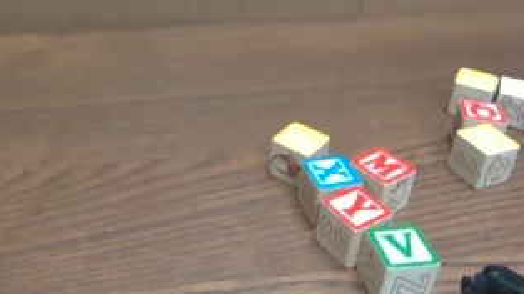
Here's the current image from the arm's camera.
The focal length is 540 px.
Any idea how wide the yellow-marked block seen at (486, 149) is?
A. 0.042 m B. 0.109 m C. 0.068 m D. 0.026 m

A

